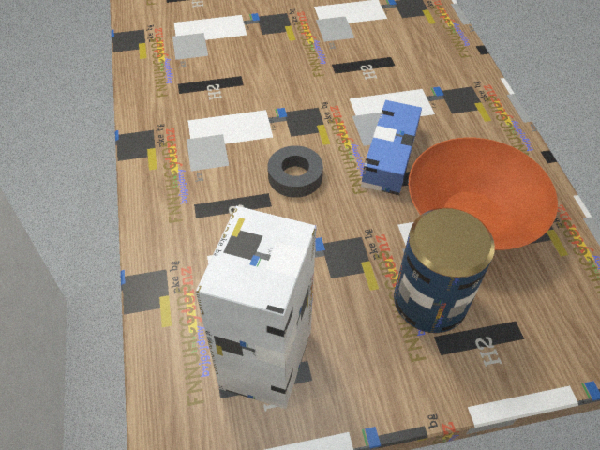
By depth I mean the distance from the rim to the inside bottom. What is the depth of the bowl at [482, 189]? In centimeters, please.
4.2 centimetres

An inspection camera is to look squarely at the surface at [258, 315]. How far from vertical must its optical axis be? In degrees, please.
90°

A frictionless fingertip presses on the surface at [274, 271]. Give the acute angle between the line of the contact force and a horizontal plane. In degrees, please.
90°

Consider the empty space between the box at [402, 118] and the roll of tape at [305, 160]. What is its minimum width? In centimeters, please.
4.6 centimetres

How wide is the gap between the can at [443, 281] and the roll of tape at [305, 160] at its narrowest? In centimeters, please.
14.7 centimetres

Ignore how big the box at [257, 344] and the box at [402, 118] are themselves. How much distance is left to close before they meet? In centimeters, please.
19.7 centimetres

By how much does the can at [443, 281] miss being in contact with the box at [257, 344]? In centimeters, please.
8.9 centimetres

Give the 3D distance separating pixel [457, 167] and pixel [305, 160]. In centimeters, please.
17.5 centimetres

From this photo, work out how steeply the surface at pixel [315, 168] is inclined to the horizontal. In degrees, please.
0°

